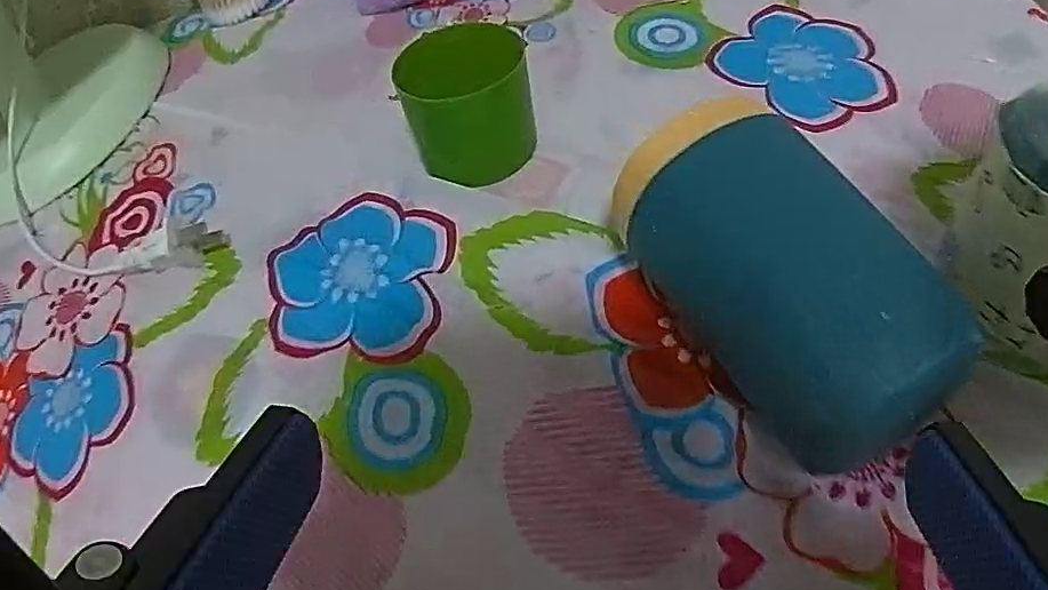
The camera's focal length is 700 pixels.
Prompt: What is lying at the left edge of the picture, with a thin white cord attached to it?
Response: An electrical plug

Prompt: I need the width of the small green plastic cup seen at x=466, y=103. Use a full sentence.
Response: From the image, the width of the small green plastic cup seen at x=466, y=103 is estimated at 49 millimeters.

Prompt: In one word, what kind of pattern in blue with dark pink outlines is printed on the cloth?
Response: Flowers

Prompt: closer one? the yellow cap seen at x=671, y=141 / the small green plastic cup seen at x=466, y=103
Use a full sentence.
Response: In the depth comparison of the yellow cap seen at x=671, y=141 and the small green plastic cup seen at x=466, y=103, the closer one is the yellow cap.

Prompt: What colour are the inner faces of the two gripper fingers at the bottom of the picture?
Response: Dark blue

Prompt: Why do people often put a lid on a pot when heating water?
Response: A lid keeps the heat in, so the water boils sooner.

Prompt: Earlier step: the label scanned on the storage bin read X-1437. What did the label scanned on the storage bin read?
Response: X-1437

